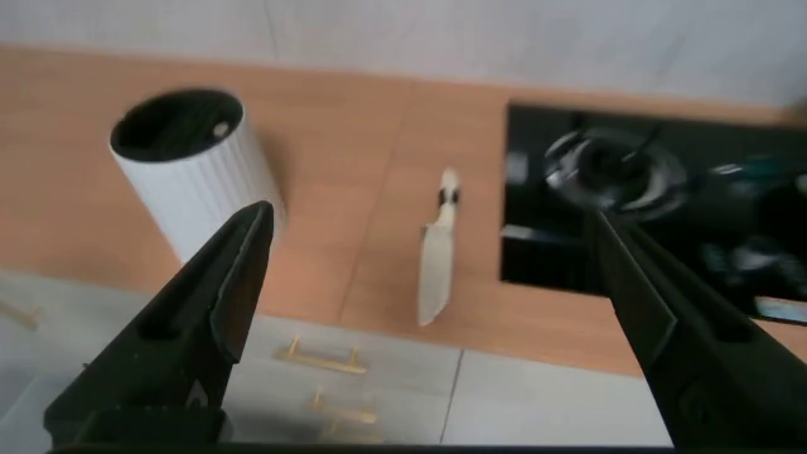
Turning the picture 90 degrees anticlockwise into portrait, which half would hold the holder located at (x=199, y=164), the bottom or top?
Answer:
Bottom.
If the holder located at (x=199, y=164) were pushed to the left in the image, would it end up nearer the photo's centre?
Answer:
No.
